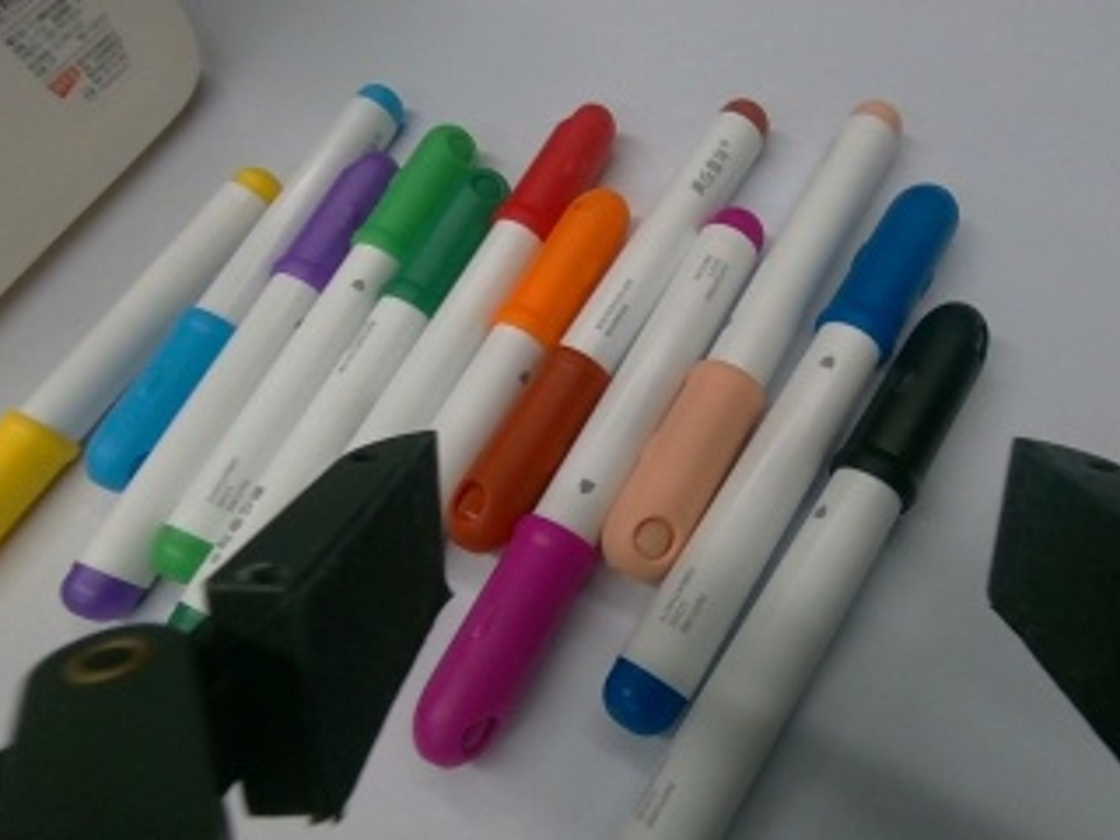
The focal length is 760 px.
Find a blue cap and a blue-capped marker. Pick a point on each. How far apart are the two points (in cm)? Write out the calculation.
Blue cap: pixel (645, 705), depth ≈ 13.7 cm
Blue-capped marker: pixel (369, 124), depth ≈ 22.5 cm
Offset across the image ≈ 16.2 cm
Depth offset = 22.5 − 13.7 = 8.8 cm
Distance = √(offset across the image² + depth offset²) = √(16.2² + 8.8²) = 18.4 cm
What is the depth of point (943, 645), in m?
0.144
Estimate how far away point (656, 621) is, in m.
0.142
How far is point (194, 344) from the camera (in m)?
0.191
